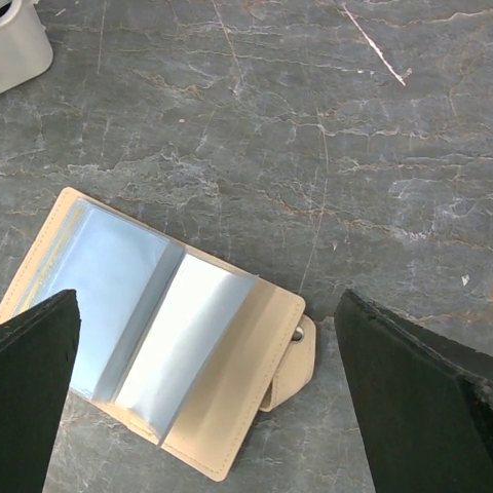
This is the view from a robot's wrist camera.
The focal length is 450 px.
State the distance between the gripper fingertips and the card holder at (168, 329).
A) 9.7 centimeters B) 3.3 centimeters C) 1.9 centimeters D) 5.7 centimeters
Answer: A) 9.7 centimeters
